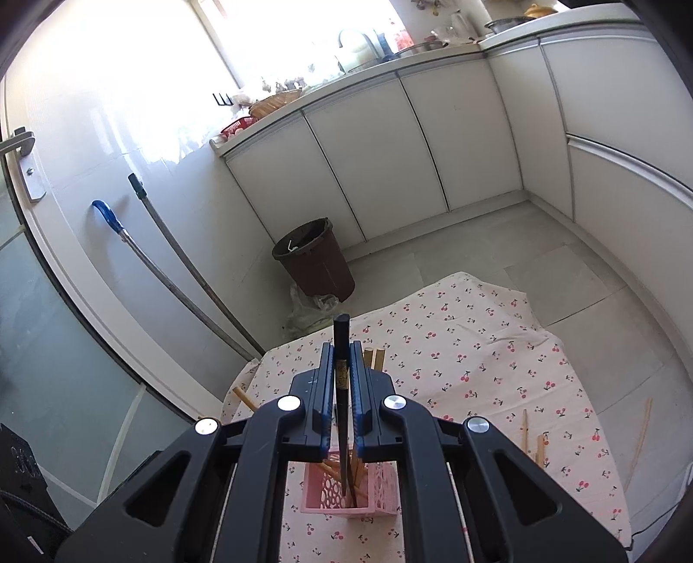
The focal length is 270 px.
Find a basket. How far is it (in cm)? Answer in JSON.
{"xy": [270, 104], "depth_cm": 94.5}
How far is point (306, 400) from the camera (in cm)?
8.5
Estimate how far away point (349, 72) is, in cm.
110.7
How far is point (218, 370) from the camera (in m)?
0.665
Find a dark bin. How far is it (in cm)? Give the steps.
Pixel: (316, 264)
Endpoints: (290, 275), (342, 255)
Size in pixels = sqrt((342 - 290)^2 + (275 - 255)^2) = 56 px
True size: about 21.6 cm
Distance from the camera = focal length * true size / size in pixels = 270 * 21.6 / 56 = 104.1 cm
